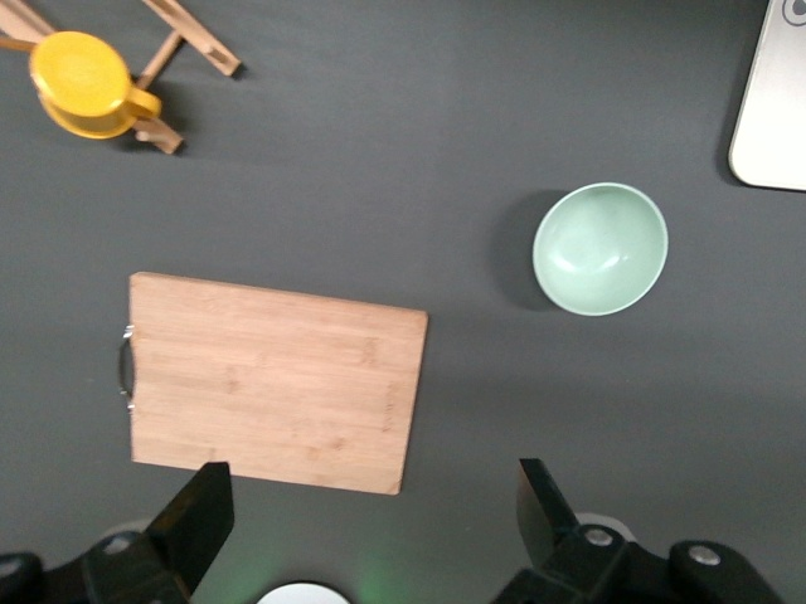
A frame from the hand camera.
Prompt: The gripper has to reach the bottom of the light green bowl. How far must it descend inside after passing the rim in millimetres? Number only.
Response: 45

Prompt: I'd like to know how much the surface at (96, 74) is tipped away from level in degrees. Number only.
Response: 27

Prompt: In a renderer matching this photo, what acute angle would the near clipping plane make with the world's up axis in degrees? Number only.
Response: 76

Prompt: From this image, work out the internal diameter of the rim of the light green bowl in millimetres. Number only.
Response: 123

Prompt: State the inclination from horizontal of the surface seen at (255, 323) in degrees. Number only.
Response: 0

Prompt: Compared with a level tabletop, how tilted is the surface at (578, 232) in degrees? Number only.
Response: 1

